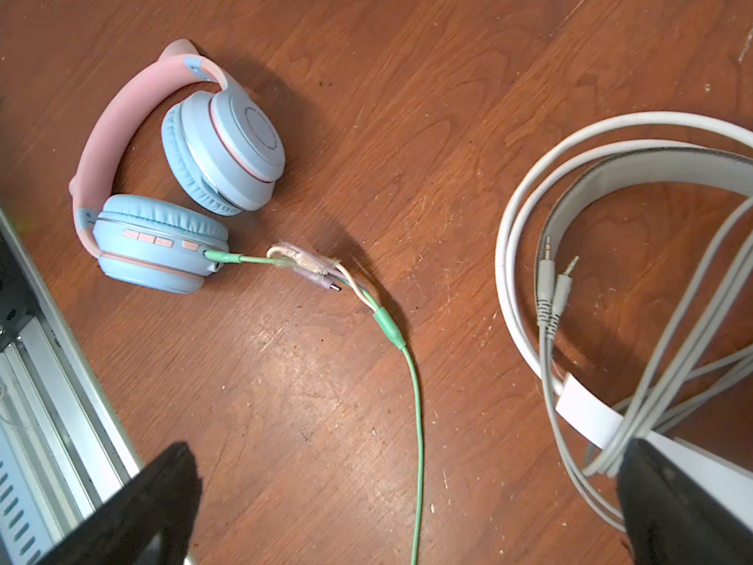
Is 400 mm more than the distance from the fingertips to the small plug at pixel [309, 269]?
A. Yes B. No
A
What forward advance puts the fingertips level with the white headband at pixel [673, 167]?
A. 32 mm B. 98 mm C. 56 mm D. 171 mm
D
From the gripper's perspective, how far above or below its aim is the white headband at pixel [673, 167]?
up by 2 mm
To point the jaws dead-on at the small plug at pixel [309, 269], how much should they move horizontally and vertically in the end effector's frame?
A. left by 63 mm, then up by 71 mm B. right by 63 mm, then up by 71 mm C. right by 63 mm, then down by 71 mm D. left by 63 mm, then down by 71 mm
D
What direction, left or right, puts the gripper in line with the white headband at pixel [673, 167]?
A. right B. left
A
